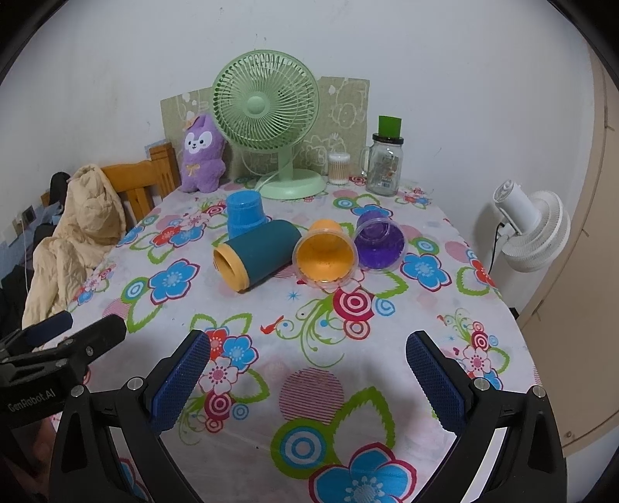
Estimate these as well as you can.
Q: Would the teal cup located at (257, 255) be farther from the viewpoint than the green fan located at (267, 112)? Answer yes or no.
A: no
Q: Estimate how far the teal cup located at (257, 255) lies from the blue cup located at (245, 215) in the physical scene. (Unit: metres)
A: 0.081
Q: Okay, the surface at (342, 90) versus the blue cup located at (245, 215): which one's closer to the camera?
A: blue cup located at (245, 215)
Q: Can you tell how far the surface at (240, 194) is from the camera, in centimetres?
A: 34.0
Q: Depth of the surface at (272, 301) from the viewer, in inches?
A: 11.1
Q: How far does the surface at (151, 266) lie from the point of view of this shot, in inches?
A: 13.3
